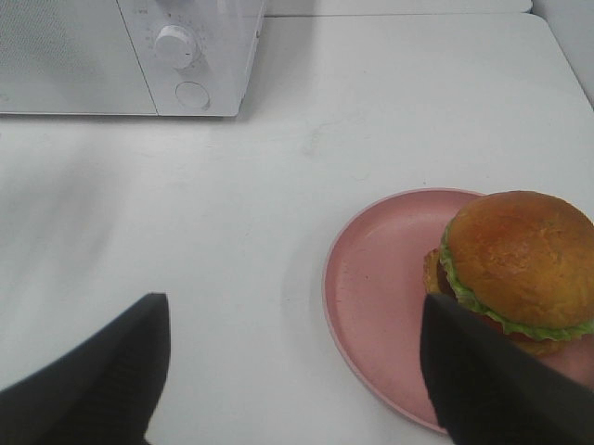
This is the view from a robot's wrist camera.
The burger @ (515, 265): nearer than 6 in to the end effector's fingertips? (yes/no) No
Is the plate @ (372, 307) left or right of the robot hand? Right
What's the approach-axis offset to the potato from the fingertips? No potato visible
